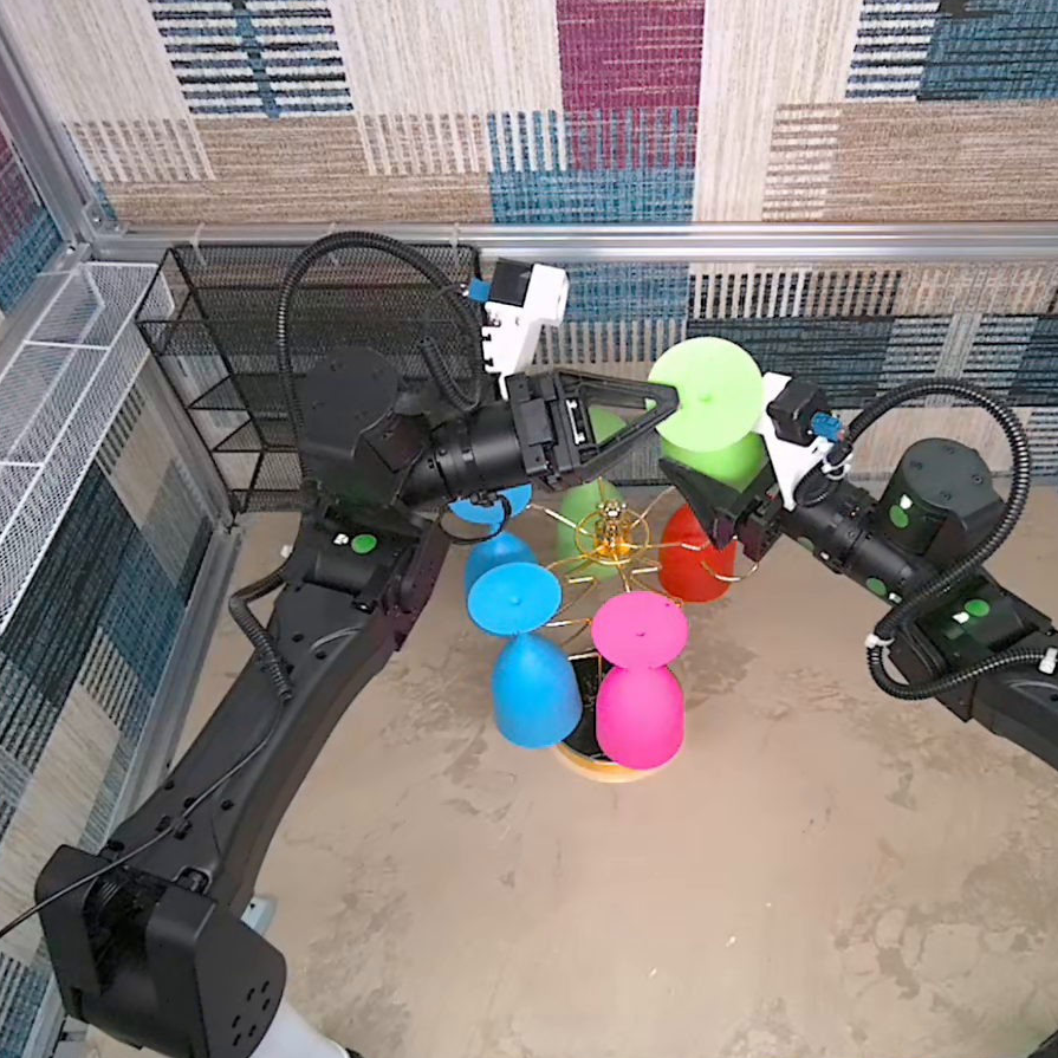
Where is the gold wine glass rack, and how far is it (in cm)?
(607, 560), 77.7 cm
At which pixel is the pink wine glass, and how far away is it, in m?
(640, 631), 0.710 m
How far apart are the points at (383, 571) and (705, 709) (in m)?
0.566
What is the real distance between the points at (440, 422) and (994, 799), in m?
0.714
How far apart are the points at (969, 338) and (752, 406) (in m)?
0.654
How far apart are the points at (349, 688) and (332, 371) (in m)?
0.183
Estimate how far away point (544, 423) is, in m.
0.536
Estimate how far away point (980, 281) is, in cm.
103.9
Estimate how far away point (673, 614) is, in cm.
71.6
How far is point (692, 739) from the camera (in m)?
0.998
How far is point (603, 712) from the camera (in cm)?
79.9
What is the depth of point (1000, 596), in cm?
59.3
